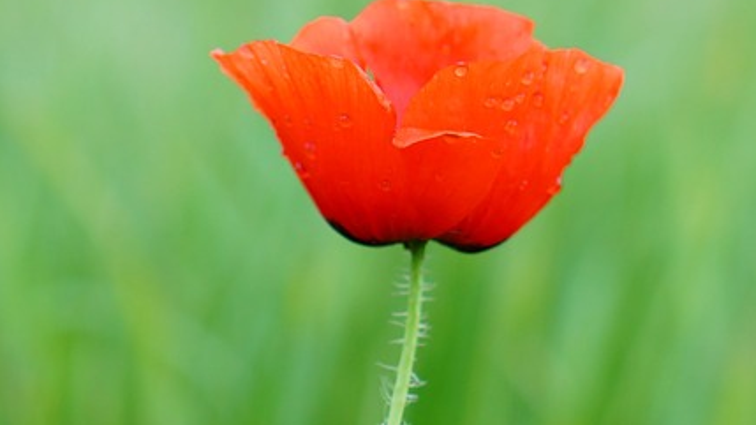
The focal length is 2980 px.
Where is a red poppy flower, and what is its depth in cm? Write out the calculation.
Pixel: (425, 115)
Edge pixels: (214, 57), (587, 129)
Size in pixels = sqrt((587 - 214)^2 + (129 - 57)^2) = 380 px
True size: about 6.0 cm
Distance from the camera = focal length * true size / size in pixels = 2980 * 6.0 / 380 = 47.1 cm
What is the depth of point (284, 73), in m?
0.46
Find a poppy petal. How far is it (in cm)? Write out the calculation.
Pixel: (358, 145)
Edge pixels: (217, 53), (457, 219)
Size in pixels = sqrt((457 - 217)^2 + (219 - 53)^2) = 292 px
True size: about 4.5 cm
Distance from the camera = focal length * true size / size in pixels = 2980 * 4.5 / 292 = 45.9 cm
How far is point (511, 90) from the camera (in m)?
0.47
